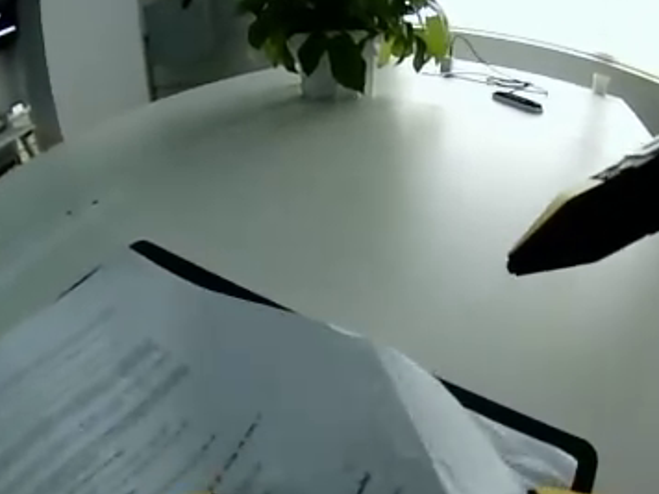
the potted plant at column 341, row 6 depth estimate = 20.8 inches.
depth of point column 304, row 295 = 8.4 inches.
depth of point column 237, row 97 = 30.8 inches.
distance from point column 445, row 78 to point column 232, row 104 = 21.5 inches.
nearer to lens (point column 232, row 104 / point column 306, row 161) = Point column 306, row 161.
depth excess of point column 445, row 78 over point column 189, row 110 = 7.2 inches.
